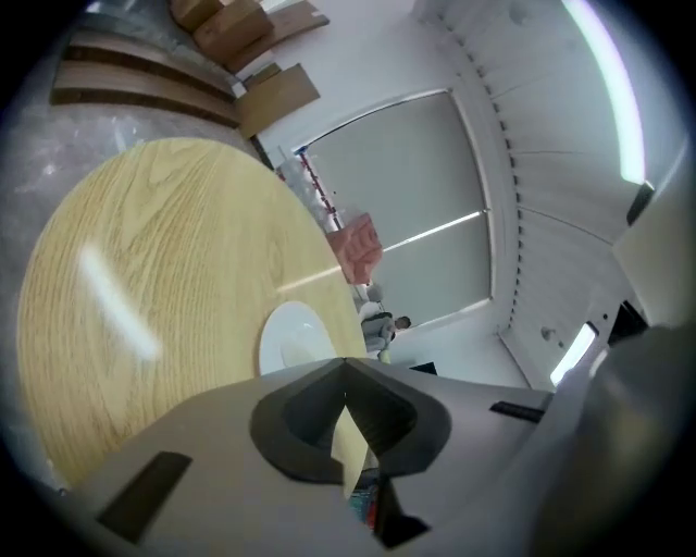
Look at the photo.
Q1. closer one? the surface at (467,308) / the surface at (278,258)
A1. the surface at (278,258)

Q2. closer one? the surface at (353,272) / the surface at (454,271)
A2. the surface at (353,272)

Q3. the depth at the surface at (485,354)?
A3. about 2.42 m

Q4. I want to know how far the surface at (446,308) is from the camera.
A4. about 2.55 m

Q5. depth from camera for the surface at (440,335)
A5. about 2.65 m

Q6. How distant is the surface at (353,272) from the surface at (454,271)?
A6. about 1.61 m

Q7. Report the point-to-point distance between the surface at (278,258) and the surface at (467,308).
A7. about 3.29 m

